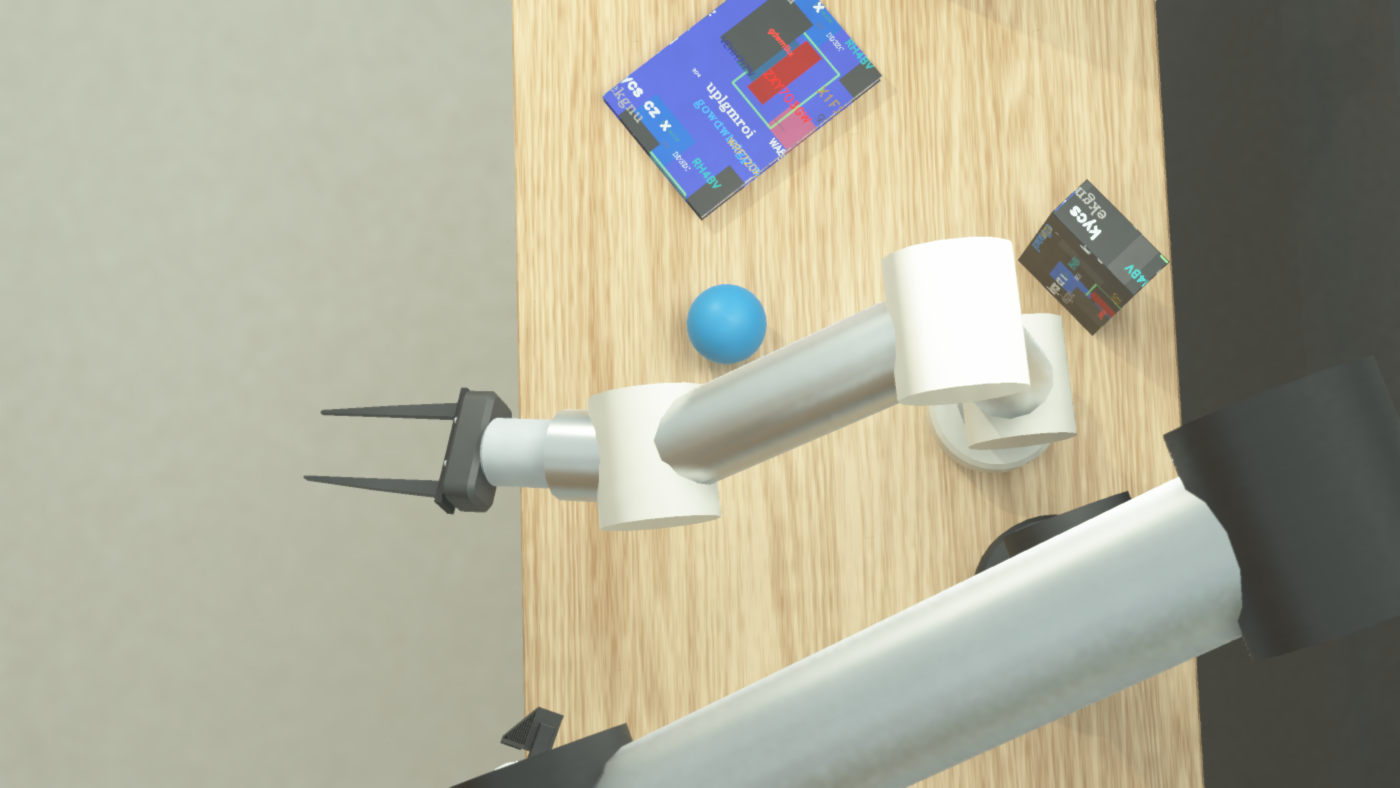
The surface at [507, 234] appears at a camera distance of 2.68 metres.
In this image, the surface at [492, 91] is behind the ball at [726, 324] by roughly 0.92 metres.
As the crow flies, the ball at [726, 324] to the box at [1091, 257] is 0.30 metres.
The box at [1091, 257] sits 1.68 metres from the camera.
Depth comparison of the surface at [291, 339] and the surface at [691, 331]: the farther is the surface at [291, 339].
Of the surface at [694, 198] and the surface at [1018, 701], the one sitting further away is the surface at [694, 198].
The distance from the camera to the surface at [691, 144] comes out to 1.85 metres.
